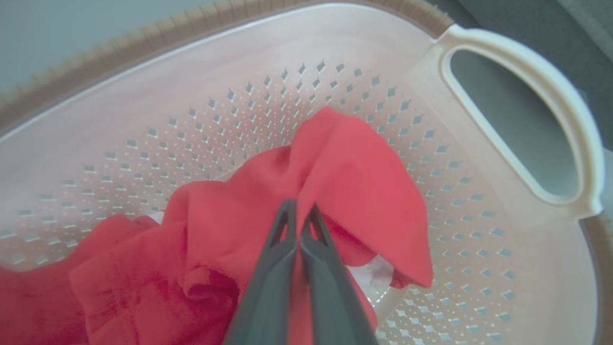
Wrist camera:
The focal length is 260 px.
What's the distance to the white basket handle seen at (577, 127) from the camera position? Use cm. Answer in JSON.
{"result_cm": 10.2}
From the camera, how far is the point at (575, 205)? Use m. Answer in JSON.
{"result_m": 0.116}
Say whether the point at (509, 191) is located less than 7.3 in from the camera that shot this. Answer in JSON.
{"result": true}
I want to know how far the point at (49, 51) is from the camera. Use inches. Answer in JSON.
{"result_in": 10.5}
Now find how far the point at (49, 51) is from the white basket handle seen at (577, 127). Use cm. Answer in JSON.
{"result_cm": 43.1}
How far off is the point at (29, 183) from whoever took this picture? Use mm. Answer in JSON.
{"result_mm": 130}
